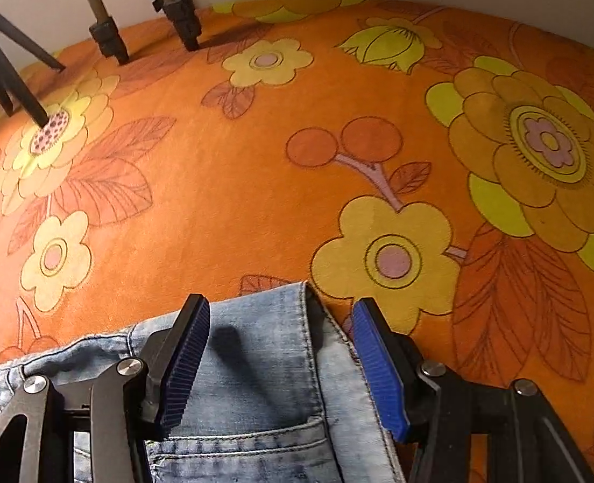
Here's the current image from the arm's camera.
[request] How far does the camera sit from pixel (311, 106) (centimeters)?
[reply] About 19.1 cm
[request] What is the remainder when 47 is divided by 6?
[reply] The remainder is 5
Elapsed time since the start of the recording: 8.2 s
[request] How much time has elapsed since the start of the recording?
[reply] The elapsed time since the start of the recording is 8.2 seconds.
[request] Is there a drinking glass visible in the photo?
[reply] No, there is no drinking glass visible in the photo.
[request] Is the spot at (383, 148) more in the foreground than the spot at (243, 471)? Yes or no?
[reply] No
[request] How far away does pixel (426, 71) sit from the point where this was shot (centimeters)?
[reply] About 19.5 cm
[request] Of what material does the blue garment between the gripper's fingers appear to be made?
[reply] Denim fabric
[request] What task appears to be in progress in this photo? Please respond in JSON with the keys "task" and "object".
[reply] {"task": "handling or folding a garment", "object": "blue denim garment"}
